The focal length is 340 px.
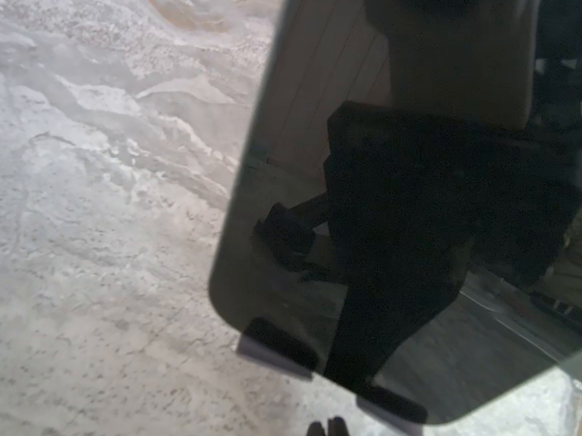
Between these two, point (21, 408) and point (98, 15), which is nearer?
point (21, 408)

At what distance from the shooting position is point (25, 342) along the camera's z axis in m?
0.11

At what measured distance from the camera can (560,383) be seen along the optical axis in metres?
0.12

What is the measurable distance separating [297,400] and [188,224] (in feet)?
0.23

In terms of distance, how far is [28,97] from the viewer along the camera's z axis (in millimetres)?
143

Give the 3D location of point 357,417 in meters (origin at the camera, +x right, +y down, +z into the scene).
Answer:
(0.024, 0.066, 0.111)

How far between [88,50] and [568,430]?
0.802 ft

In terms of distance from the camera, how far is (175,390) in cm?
10.9

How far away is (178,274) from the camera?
124 mm

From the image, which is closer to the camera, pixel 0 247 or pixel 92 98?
pixel 0 247

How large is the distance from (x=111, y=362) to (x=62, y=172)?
0.07 metres

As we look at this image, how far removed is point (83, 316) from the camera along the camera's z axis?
0.12 metres

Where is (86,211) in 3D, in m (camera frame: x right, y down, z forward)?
(-0.071, -0.001, 0.129)

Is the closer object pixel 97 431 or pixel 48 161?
pixel 97 431

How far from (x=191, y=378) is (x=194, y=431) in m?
0.01

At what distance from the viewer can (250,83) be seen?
0.16 m

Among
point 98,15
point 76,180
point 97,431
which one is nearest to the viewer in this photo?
point 97,431

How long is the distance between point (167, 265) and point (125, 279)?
0.01 meters

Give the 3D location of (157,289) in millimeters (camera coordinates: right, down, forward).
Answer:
(-46, 24, 121)

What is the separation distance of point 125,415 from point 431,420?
9.1 cm

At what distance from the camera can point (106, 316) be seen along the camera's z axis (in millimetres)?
116

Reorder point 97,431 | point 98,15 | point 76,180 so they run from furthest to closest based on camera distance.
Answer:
1. point 98,15
2. point 76,180
3. point 97,431

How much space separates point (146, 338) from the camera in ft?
0.38
